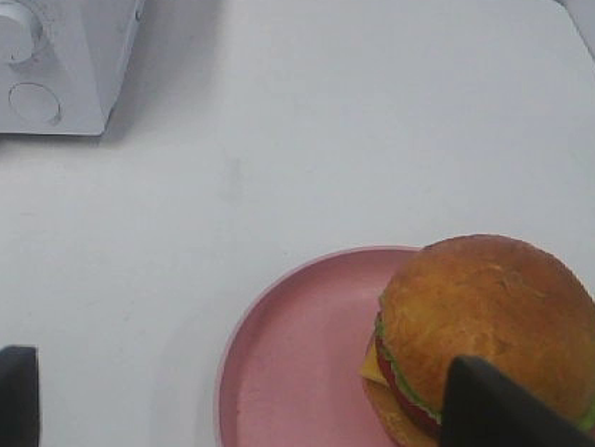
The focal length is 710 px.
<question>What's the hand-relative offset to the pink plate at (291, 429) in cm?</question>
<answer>right: 2.7 centimeters, down: 16.8 centimeters, forward: 21.1 centimeters</answer>
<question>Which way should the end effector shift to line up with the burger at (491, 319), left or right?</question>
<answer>right</answer>
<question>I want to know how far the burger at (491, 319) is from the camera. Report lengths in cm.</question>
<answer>31.1 centimeters</answer>
